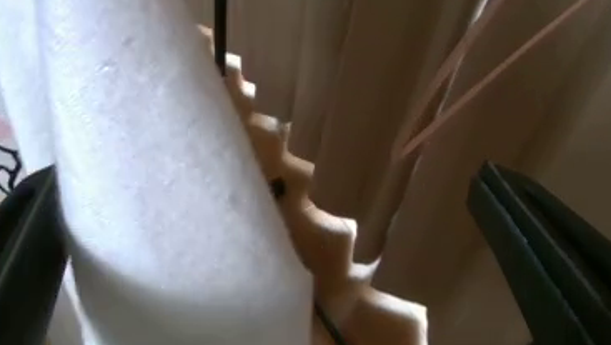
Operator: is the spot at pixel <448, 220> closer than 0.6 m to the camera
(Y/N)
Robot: N
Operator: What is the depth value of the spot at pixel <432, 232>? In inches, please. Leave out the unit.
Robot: 47.0
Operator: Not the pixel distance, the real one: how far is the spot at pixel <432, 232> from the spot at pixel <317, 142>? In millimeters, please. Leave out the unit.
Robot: 440
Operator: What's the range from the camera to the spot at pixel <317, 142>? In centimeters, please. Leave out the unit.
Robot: 149.2
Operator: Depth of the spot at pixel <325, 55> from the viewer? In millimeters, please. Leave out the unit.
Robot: 1228
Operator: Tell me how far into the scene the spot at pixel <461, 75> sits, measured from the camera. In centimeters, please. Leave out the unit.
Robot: 93.8
